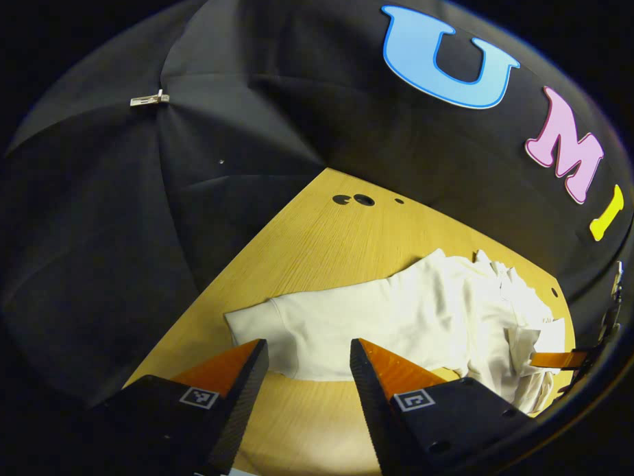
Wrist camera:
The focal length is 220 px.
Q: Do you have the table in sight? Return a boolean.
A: True
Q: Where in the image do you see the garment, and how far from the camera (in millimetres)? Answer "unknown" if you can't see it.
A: x=395, y=323, 267 millimetres
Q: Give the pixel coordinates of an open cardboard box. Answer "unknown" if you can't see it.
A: unknown
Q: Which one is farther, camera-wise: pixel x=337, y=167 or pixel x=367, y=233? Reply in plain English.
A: That would be pixel x=337, y=167.
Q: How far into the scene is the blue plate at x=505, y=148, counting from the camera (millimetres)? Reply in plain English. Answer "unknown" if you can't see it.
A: unknown
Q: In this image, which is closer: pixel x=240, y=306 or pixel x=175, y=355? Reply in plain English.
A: Pixel x=175, y=355 is in front.
